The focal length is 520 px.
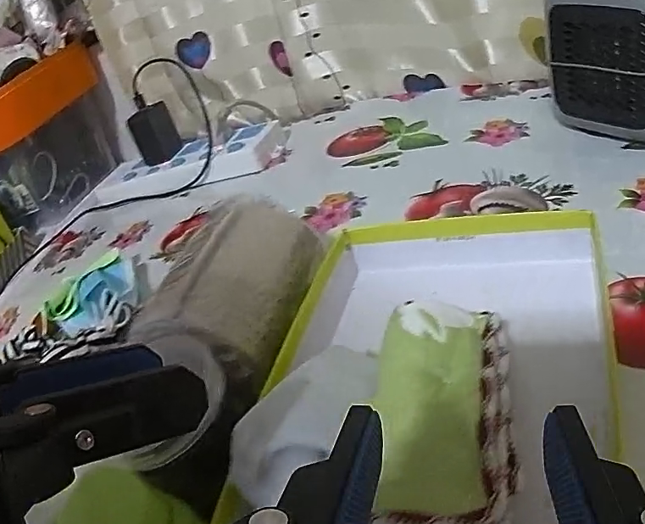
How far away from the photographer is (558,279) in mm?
266

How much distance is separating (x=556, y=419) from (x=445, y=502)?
0.237 feet

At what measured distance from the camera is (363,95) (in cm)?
60.2

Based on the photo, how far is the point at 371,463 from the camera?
106 millimetres

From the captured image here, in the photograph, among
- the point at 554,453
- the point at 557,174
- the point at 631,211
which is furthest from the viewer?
the point at 557,174

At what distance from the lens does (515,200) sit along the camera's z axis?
344 millimetres

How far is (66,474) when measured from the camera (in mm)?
105

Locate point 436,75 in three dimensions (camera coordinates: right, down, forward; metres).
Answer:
(0.120, -0.212, 0.552)

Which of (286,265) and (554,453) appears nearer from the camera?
(554,453)

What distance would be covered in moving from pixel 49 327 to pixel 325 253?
27.8 cm

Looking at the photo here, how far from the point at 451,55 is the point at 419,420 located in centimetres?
45.7

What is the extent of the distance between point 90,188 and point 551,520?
0.77 m

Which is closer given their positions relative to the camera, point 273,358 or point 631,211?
point 273,358

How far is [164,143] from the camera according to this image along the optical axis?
0.59 m

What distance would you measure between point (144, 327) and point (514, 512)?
7.86 inches

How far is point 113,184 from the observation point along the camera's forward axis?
2.047 ft

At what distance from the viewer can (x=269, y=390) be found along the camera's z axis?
235mm

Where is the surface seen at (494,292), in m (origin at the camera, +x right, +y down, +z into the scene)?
(0.095, 0.017, 0.277)

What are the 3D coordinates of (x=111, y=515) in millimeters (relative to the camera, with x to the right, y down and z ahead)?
(-88, 94, 176)

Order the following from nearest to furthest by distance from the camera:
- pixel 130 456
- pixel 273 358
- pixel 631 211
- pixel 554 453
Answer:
pixel 554 453
pixel 130 456
pixel 273 358
pixel 631 211

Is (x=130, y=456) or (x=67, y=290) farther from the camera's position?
(x=67, y=290)

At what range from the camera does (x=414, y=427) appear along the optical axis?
18.1 centimetres

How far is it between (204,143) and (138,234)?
145mm
